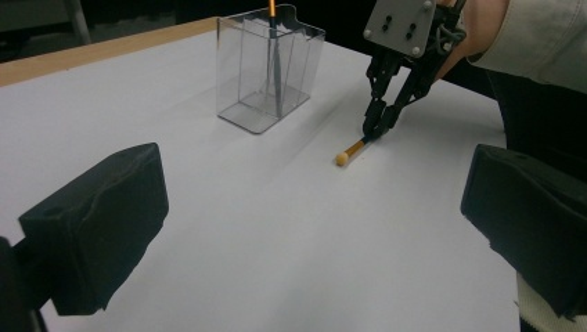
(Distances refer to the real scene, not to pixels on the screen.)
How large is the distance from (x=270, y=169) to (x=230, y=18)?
0.491 ft

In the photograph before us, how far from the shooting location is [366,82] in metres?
0.474

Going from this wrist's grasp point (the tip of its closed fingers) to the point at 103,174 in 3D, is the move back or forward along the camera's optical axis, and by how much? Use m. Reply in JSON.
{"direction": "back", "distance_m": 0.042}

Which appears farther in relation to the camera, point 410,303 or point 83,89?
point 83,89

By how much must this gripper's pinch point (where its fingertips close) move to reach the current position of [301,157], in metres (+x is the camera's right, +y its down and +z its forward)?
(0.003, -0.005, 0.195)

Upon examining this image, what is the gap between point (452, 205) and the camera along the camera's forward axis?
11.18 inches

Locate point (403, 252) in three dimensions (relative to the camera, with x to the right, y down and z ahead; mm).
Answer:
(85, 67, 232)

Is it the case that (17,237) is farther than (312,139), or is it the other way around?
(312,139)

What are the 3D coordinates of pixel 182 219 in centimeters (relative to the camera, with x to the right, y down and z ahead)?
(-8.3, 3.9, 22.2)

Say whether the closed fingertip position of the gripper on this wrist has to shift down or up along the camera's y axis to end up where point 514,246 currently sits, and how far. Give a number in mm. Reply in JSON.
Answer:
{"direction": "down", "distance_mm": 24}

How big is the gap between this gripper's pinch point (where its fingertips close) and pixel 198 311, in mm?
127

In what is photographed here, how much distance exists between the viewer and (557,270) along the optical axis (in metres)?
0.060

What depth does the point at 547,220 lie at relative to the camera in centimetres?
6.1

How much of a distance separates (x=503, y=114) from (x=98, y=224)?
22.01 inches

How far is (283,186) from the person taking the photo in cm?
26.7

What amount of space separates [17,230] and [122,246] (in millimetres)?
192

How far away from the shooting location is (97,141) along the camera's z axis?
271mm

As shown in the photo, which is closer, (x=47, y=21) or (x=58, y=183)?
(x=58, y=183)

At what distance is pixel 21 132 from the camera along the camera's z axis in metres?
0.264

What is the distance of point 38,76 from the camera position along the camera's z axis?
1.199ft

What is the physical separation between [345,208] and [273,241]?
73mm

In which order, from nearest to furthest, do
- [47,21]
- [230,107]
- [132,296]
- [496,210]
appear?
[496,210] < [132,296] < [230,107] < [47,21]

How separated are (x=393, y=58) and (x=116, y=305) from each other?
306mm

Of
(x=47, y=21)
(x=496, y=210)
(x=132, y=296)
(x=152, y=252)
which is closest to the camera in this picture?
(x=496, y=210)

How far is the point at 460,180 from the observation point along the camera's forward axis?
1.040ft

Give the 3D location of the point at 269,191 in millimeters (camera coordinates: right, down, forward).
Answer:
(-21, 22, 259)

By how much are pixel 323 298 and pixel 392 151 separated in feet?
0.655
